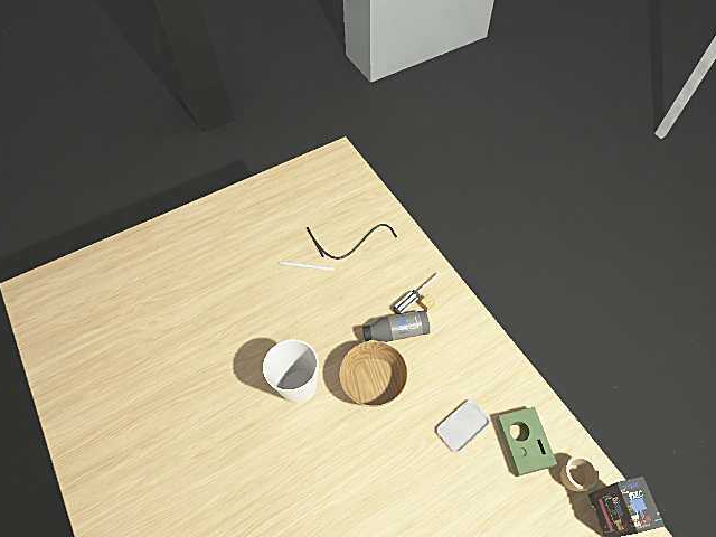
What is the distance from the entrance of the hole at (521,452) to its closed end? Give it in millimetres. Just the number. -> 4
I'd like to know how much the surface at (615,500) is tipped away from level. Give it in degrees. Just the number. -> 90
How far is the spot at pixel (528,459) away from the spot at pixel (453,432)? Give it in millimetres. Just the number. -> 134
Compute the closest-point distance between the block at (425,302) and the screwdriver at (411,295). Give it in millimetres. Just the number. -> 9
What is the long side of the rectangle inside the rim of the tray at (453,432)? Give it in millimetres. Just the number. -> 86
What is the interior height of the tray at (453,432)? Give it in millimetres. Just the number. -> 8
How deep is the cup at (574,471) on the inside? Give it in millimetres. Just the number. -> 42
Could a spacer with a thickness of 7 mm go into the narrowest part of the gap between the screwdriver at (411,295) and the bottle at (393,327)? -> Yes.
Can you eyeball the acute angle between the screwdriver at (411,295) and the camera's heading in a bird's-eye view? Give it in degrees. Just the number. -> 49
